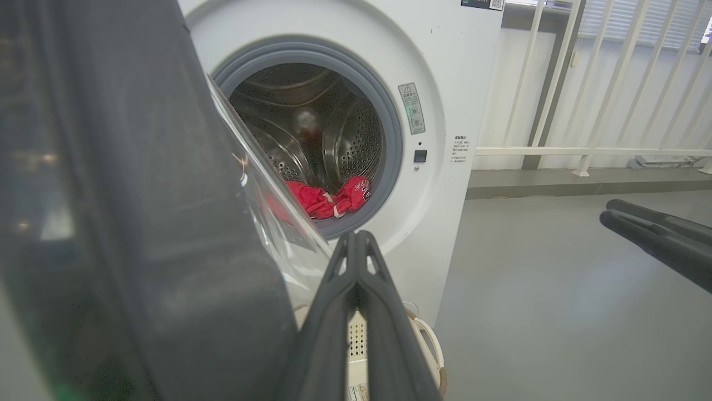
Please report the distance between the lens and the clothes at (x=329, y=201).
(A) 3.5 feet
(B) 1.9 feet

(B) 1.9 feet

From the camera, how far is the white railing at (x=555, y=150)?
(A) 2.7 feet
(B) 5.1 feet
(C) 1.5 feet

(B) 5.1 feet

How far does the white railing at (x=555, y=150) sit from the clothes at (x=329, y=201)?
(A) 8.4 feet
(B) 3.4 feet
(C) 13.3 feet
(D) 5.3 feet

(D) 5.3 feet

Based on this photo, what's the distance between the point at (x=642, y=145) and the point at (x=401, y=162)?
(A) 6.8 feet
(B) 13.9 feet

(A) 6.8 feet

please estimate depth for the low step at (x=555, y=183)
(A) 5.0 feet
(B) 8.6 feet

(A) 5.0 feet

